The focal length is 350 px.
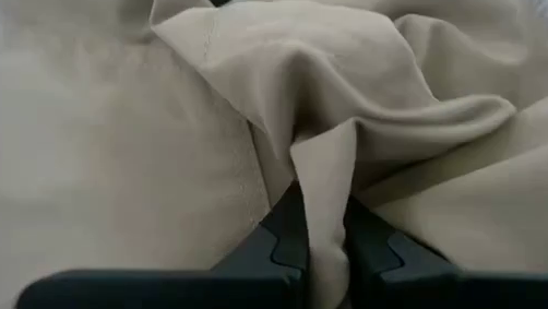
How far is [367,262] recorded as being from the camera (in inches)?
2.41

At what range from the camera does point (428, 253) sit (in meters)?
0.064

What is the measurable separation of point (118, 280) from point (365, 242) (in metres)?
0.046

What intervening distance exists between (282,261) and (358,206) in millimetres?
31

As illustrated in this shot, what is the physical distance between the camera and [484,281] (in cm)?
3.4

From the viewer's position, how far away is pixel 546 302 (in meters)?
0.034

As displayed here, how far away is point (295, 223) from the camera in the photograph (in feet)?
0.250

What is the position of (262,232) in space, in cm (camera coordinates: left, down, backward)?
(0.2, 1.6, -7.2)

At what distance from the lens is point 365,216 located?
0.260 ft

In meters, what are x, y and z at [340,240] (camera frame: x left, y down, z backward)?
(-0.014, 0.018, -0.073)

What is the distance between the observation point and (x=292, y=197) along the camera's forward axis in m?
0.090

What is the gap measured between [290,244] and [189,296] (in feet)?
0.109

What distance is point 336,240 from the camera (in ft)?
0.247

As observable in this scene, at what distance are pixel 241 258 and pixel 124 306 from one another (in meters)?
0.028

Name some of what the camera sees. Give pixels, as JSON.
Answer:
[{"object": "beige garment", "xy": [259, 80]}]
